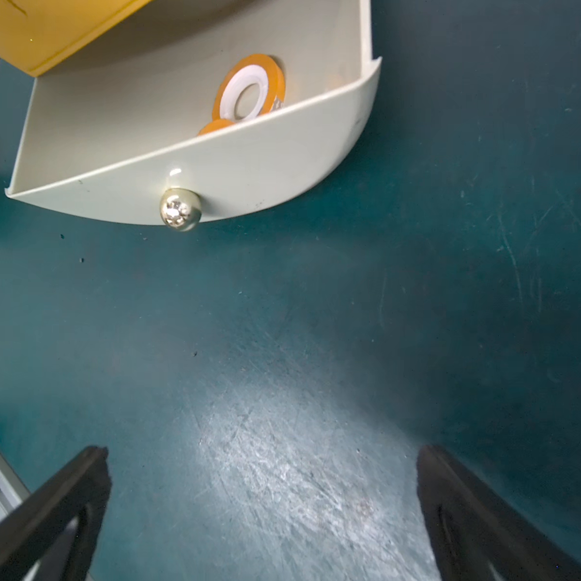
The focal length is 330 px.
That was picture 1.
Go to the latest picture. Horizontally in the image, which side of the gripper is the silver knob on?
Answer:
Left.
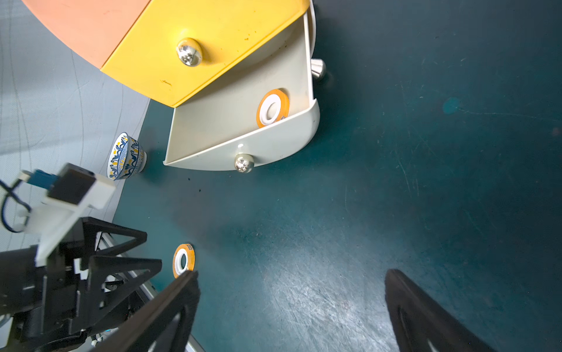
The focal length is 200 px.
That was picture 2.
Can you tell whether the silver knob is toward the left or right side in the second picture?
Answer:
Left.
